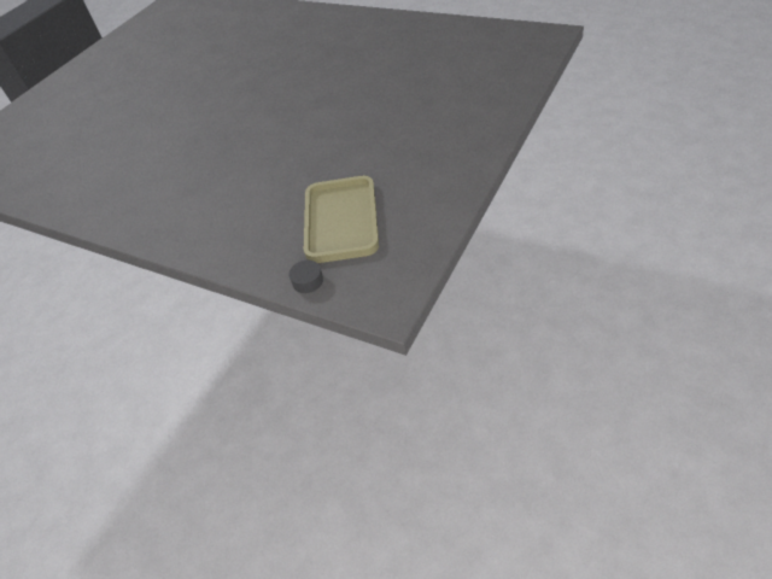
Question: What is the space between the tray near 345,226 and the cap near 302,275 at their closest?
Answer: 0.6 in.

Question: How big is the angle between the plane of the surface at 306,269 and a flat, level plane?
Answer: 0 degrees.

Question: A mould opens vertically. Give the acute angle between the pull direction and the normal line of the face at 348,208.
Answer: 0 degrees.

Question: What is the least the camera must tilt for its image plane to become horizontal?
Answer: 42 degrees.

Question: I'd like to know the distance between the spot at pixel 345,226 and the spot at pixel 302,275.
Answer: 5.3 in.

